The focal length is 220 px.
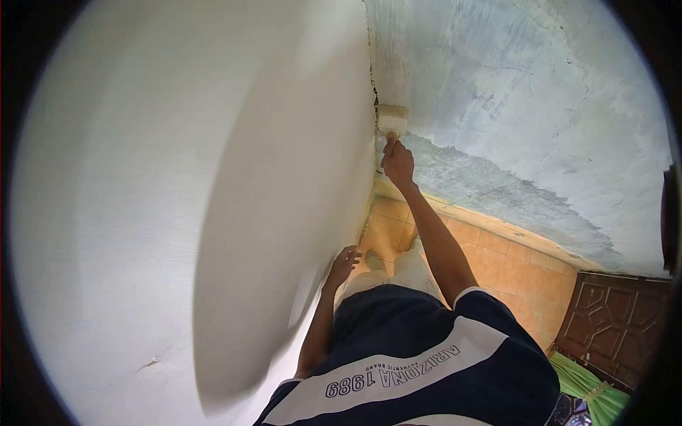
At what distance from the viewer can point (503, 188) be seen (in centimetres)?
64.1

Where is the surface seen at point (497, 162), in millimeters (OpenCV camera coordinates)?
(449, -170, 516)

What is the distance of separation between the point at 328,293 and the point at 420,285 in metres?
0.284

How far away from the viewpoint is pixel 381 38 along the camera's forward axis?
0.265 m

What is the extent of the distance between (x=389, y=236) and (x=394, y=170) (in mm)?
1063

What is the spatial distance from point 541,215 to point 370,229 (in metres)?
1.112

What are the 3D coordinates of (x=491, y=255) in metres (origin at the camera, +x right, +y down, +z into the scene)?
(1.104, 0.266, 1.361)

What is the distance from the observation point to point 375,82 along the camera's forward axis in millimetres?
394

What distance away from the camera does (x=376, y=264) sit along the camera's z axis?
145.1 centimetres

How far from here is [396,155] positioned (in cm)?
48.8

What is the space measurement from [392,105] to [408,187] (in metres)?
0.202

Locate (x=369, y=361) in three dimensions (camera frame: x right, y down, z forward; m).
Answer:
(0.034, 0.197, 0.258)

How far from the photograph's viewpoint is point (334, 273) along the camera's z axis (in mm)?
610

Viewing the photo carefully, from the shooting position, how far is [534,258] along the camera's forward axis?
50.37 inches

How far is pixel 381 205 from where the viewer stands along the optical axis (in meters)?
1.554

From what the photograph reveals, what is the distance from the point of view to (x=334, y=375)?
25.7cm
